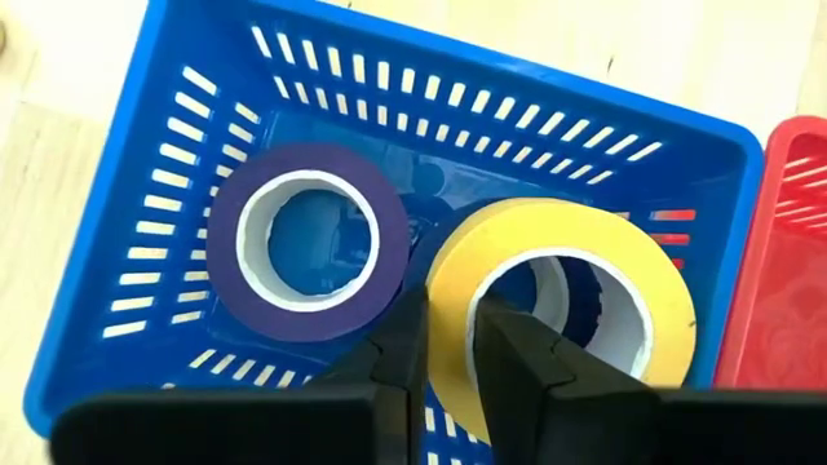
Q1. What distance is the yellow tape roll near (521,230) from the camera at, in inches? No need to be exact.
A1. 4 in.

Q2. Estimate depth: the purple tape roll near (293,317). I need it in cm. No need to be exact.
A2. 13 cm.

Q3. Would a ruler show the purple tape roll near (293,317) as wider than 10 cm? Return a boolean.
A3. False

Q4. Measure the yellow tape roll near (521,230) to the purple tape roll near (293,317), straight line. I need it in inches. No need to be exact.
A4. 3 in.

